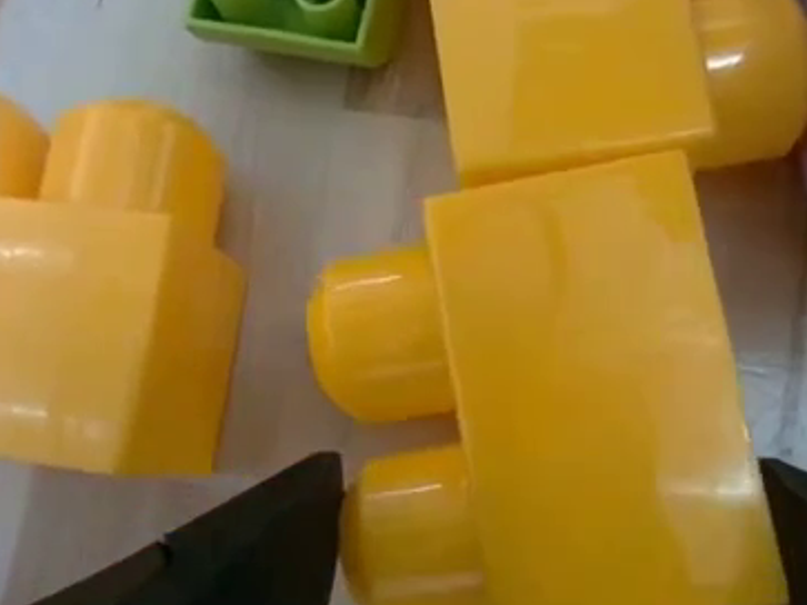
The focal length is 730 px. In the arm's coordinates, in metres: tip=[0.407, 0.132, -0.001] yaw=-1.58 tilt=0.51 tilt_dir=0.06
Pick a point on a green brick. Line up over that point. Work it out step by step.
Green brick: pixel (312, 5)
Going straight down, the gripper lands at: (549, 483)
Offset right in the picture ~ -0.038 m
Offset up in the picture ~ 0.075 m
Picture right, in the arm's axes = (cos(yaw), sin(yaw)) = (cos(-1.58), sin(-1.58)) = (-0.009, -1.000)
Picture up, in the arm's axes = (-sin(yaw), cos(yaw)) = (1.000, -0.009)
Move = offset right * picture right + offset up * picture up = -0.038 * (-0.009, -1.000) + 0.075 * (1.000, -0.009) = (0.075, 0.037) m
New position = tip + move = (0.407, 0.132) + (0.075, 0.037) = (0.482, 0.169) m
Length of the move = sqrt(0.075**2 + 0.037**2) = 0.084 m
Already lined up (within 0.02 m)? 0.084 >= 0.02, so no
